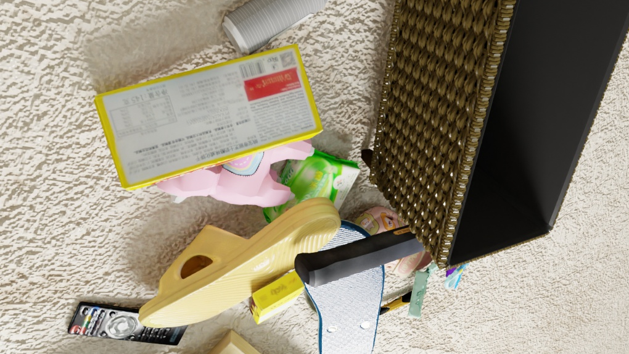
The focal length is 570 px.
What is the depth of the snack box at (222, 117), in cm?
55.1
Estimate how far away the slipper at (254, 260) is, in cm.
67.8
